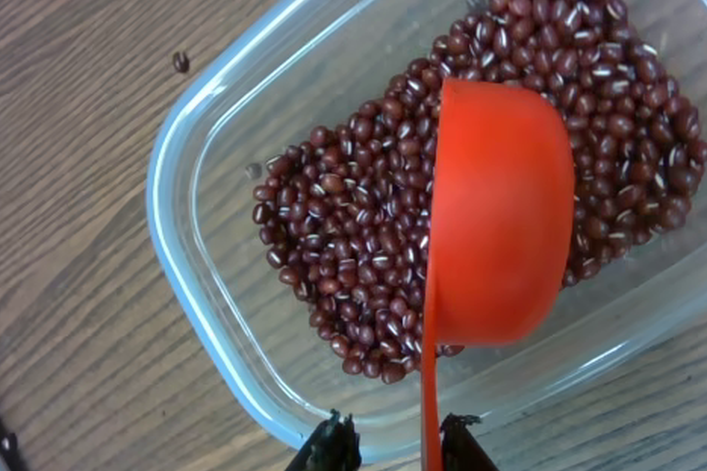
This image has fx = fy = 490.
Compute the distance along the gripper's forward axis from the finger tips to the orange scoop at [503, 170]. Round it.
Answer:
3 centimetres.
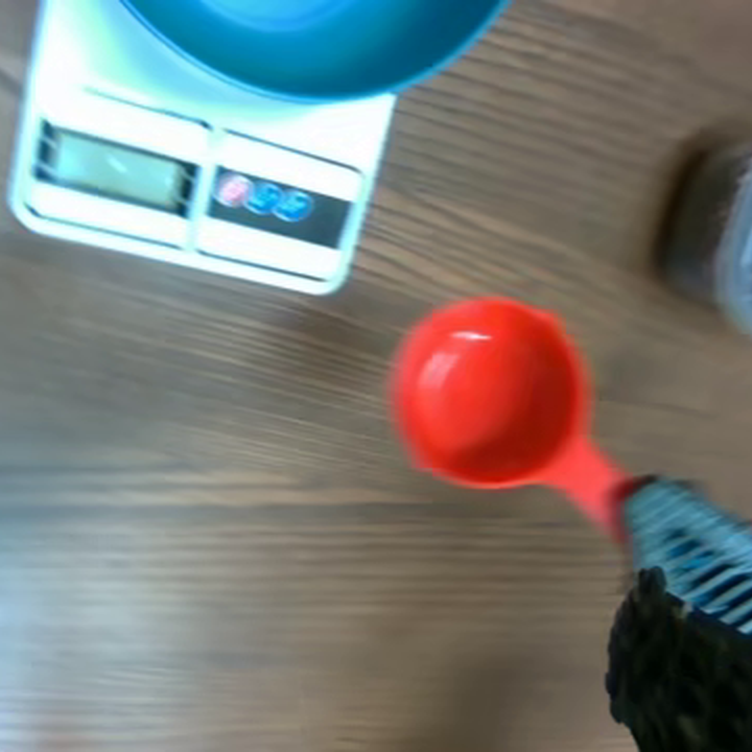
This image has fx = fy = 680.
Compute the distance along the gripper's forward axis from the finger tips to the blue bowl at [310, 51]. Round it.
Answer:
23 centimetres.
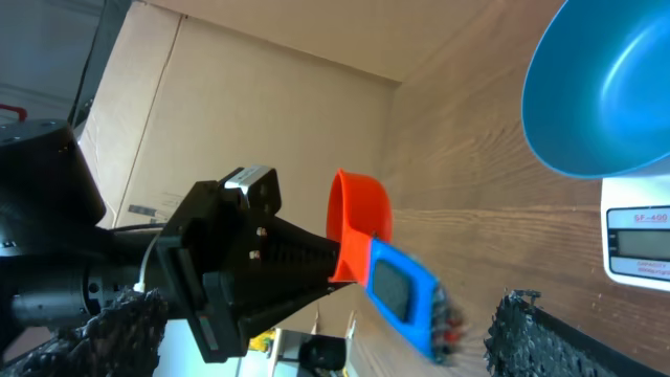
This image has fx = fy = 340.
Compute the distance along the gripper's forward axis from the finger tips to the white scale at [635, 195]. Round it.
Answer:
18 centimetres.
